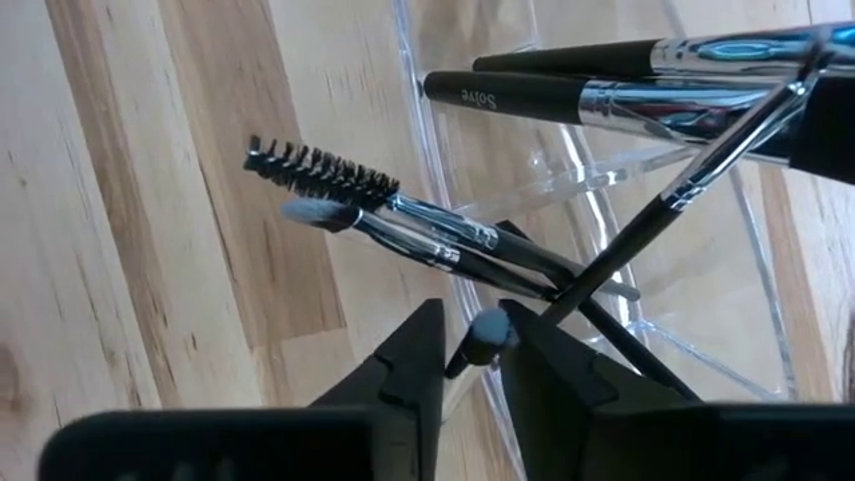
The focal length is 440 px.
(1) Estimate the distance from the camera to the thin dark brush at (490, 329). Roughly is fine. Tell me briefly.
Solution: Around 9 centimetres.
